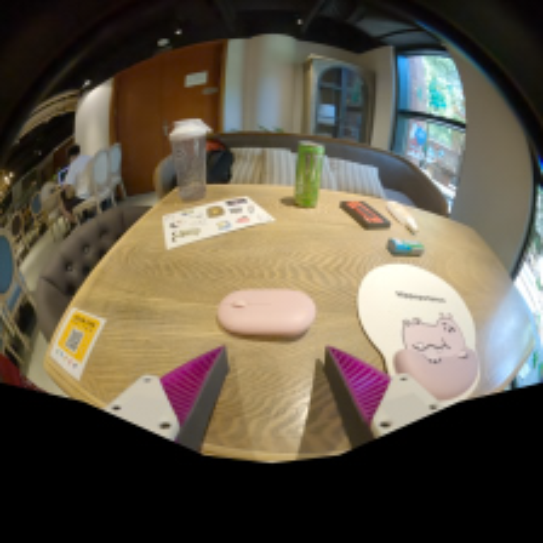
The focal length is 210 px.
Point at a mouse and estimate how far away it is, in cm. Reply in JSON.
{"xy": [258, 311], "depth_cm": 22.1}
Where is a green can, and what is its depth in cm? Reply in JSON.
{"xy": [309, 156], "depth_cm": 39.4}
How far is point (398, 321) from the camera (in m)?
0.23
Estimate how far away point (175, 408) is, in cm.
7.3
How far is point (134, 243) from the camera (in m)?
0.35
